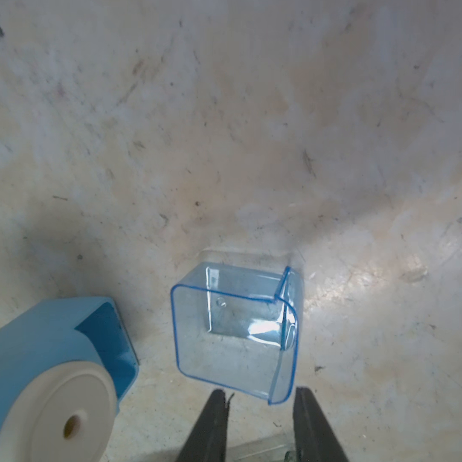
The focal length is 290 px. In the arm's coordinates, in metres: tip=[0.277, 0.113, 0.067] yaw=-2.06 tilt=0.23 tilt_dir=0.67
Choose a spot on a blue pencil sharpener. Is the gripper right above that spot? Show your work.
Blue pencil sharpener: at (4, 385)
Where the gripper would land: (285, 300)
Error right in the picture ≈ -0.103 m
Error up in the picture ≈ -0.014 m
Picture right, in the arm's axes = (cos(yaw), sin(yaw)) = (cos(-2.06), sin(-2.06)) = (-0.470, -0.883)
Picture up, in the arm's axes = (-sin(yaw), cos(yaw)) = (0.883, -0.470)
Move = error right × picture right + error up × picture up = -0.103 × (-0.470, -0.883) + (-0.014) × (0.883, -0.470) = (0.036, 0.098) m
Goal = tip + move = (0.277, 0.113) + (0.036, 0.098) = (0.313, 0.211) m
Distance to move = √(0.036² + 0.098²) = 0.104 m
Lined up (within 0.02 m)? 0.104 ≥ 0.02, so no
